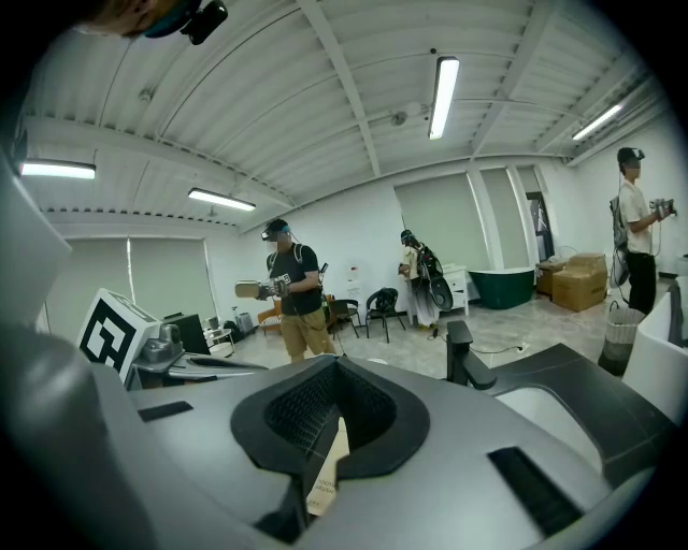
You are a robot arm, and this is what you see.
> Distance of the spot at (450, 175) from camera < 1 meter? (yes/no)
no
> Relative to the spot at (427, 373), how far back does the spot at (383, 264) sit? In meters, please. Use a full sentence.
The spot at (383, 264) is more remote from the camera than the spot at (427, 373) by 1.66 meters.
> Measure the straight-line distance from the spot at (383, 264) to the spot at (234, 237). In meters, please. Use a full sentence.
From the spot at (383, 264) to the spot at (234, 237) it is 3.79 meters.
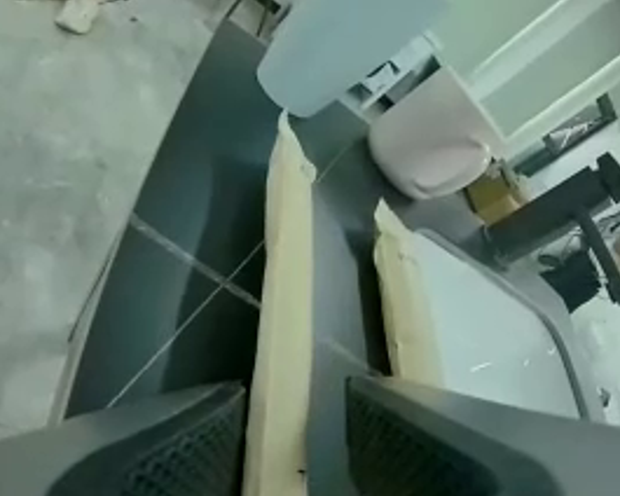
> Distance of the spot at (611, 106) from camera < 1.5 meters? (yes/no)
no
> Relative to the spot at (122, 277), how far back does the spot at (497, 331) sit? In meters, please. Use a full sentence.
The spot at (497, 331) is more remote from the camera than the spot at (122, 277) by 0.23 meters.
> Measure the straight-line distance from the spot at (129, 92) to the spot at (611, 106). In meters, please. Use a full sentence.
From the spot at (129, 92) to the spot at (611, 106) it is 4.79 meters.
